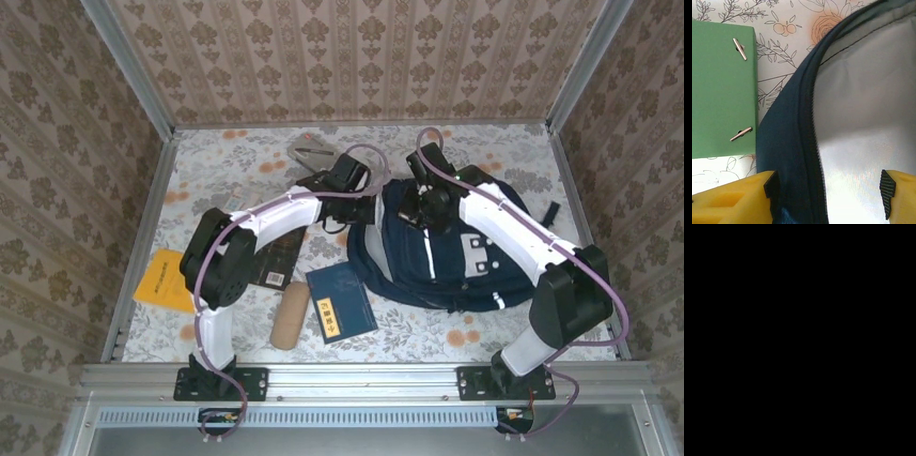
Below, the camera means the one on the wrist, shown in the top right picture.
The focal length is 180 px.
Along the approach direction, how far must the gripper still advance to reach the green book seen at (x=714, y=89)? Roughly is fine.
4 cm

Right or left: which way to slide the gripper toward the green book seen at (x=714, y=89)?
left

